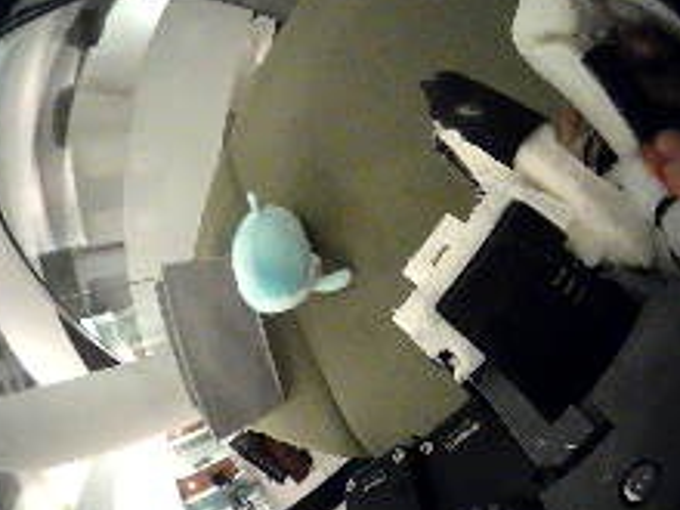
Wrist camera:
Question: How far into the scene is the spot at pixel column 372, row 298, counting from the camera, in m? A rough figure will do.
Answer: roughly 0.25 m

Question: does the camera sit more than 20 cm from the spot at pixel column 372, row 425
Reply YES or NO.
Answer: YES

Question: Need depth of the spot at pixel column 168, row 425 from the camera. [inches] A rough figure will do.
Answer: roughly 37 in

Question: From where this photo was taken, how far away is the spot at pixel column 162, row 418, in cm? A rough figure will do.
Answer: roughly 94 cm

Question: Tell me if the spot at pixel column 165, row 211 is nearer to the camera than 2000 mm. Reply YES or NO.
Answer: NO

